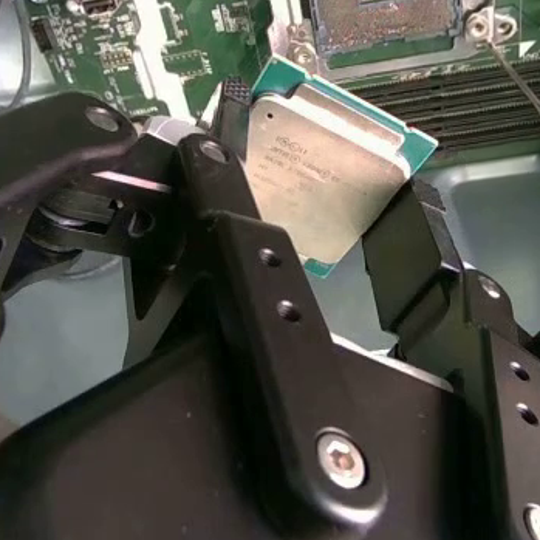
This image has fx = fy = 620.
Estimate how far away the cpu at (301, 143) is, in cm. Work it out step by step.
Real size: about 4.3 cm
Edge pixels: (252, 101), (380, 211)
Apparent size = sqrt((380 - 252)^2 + (211 - 101)^2) = 169 px
Distance from the camera = focal length * real size / apparent size = 620 * 4.3 / 169 = 15.8 cm
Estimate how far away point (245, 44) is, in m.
0.254
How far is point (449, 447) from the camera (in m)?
0.082
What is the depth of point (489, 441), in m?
0.080
